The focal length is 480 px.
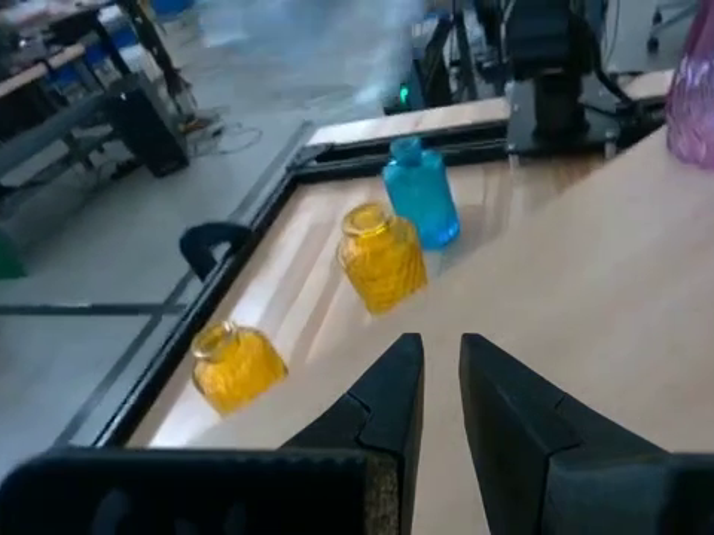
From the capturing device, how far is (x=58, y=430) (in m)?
1.821

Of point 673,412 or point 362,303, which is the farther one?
point 362,303

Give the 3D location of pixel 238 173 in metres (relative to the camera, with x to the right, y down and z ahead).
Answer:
(-0.728, -0.588, 3.090)

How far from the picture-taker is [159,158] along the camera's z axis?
3449 mm

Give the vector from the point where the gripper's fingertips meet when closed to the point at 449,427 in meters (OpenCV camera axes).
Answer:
(0.015, 0.041, 0.073)

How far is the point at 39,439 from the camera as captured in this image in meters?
1.814

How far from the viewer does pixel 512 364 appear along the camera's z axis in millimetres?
84

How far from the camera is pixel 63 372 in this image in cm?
208.8

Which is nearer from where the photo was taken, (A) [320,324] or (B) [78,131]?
(A) [320,324]

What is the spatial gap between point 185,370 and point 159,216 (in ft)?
8.857

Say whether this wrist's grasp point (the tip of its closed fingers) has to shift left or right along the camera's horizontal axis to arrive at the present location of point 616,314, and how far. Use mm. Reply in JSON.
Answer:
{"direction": "right", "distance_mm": 88}

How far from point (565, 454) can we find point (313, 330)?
422 millimetres

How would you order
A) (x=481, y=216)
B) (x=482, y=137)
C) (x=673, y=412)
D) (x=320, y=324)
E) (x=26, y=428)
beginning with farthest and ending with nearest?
(x=26, y=428), (x=482, y=137), (x=481, y=216), (x=320, y=324), (x=673, y=412)

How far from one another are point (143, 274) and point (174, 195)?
0.804 meters

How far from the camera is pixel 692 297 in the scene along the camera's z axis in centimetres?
18.4

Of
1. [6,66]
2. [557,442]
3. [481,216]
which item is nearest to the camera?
[557,442]

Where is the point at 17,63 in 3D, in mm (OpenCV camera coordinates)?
(-2073, -1254, 3155)

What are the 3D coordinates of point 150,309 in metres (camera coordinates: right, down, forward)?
(-0.904, 0.188, 2.219)

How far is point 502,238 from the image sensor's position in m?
0.253

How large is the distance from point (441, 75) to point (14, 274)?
105.85 inches

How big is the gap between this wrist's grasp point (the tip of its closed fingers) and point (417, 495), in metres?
0.083

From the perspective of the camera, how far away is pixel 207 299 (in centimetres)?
54.9

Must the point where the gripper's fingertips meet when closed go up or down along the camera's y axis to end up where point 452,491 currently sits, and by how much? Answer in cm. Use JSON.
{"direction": "down", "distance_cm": 5.7}

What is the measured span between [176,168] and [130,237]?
76.9cm

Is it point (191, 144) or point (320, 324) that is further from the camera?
point (191, 144)

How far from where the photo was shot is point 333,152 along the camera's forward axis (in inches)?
28.42

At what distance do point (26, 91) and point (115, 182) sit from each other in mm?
730
